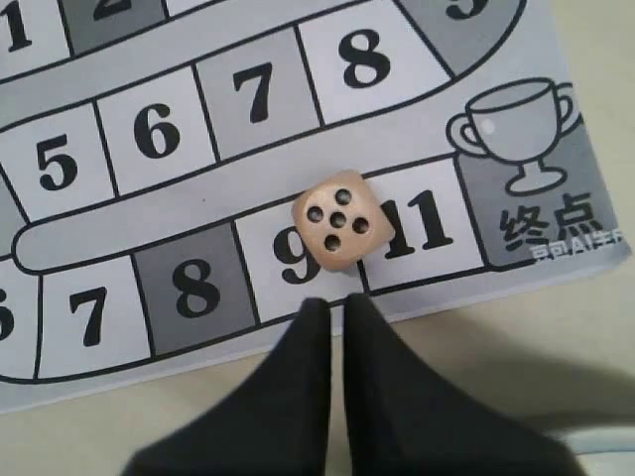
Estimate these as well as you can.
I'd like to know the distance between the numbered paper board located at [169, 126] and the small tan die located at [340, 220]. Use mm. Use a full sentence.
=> The distance of the numbered paper board located at [169, 126] from the small tan die located at [340, 220] is about 91 mm.
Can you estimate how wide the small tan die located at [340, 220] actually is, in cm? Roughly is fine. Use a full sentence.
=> The estimated width of the small tan die located at [340, 220] is 3 cm.
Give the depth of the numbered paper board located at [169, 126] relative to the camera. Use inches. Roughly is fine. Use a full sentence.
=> Looking through the camera, the numbered paper board located at [169, 126] is about 8 in away.
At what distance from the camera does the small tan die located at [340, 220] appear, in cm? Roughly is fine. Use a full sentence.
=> Relative to the camera, the small tan die located at [340, 220] sits at a depth of 17 cm.
